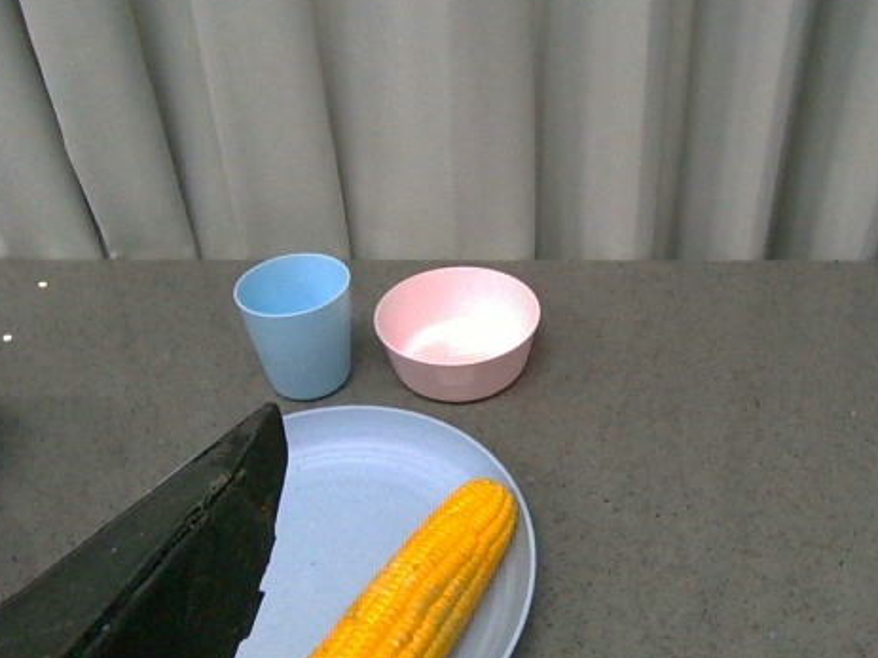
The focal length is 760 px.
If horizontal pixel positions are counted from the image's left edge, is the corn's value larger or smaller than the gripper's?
smaller

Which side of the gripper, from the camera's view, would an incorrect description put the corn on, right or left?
right

